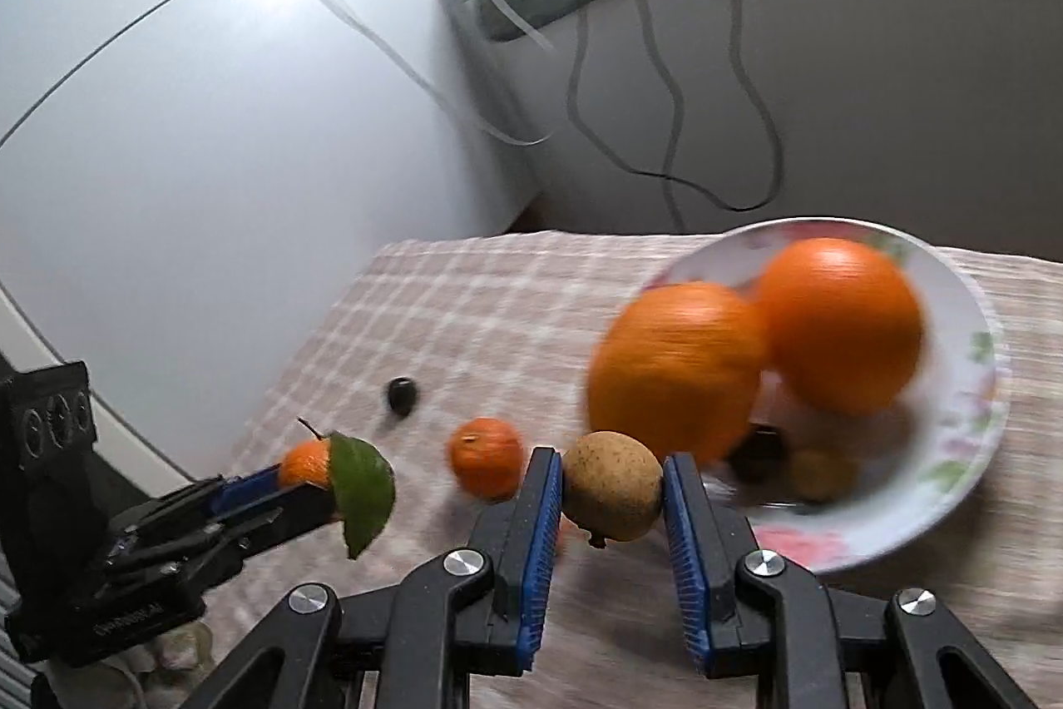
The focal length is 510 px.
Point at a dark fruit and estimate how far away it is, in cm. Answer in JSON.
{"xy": [758, 458], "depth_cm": 18.2}
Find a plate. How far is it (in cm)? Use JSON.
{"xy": [928, 447], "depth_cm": 15.7}
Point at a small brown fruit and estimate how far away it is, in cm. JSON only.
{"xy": [614, 477], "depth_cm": 11.6}
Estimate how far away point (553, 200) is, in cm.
75.5
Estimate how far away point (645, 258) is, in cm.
33.2
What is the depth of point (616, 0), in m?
0.46
